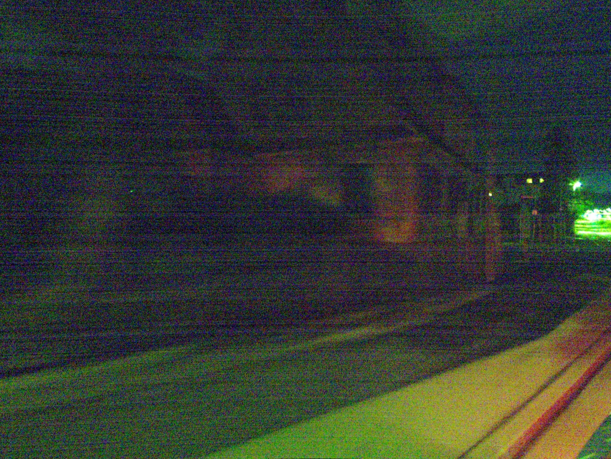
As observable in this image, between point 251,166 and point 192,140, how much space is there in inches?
99.1

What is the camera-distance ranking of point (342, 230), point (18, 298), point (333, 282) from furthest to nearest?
point (342, 230) > point (333, 282) > point (18, 298)

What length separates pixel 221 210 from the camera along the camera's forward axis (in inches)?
471

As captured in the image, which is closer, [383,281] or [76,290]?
[76,290]

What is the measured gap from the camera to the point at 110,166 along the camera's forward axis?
19.2 feet

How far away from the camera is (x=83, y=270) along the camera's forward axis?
5785 mm

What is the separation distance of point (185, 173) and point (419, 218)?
9181mm

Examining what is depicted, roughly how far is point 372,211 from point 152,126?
8.16m

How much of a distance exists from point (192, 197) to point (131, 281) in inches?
257

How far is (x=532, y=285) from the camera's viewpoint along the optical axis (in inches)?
352

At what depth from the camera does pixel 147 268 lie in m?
8.14

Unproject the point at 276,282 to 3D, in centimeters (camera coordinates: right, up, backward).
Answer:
(-52, -93, -699)

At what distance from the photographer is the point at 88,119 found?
5.78 meters

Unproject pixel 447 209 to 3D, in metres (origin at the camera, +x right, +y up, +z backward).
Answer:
(5.91, 0.82, -15.50)

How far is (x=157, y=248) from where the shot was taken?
459 inches

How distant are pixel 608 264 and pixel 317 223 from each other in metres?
11.5

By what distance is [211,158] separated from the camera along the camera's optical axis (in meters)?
14.3

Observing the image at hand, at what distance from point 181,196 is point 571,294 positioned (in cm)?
1103

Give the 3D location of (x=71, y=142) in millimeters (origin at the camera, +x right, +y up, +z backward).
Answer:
(-3427, 1221, -5666)

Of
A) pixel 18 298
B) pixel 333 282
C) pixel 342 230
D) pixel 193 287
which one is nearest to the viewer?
pixel 18 298

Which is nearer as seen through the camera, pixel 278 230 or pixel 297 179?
pixel 278 230

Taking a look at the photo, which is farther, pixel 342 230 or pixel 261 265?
pixel 342 230

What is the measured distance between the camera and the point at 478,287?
837cm
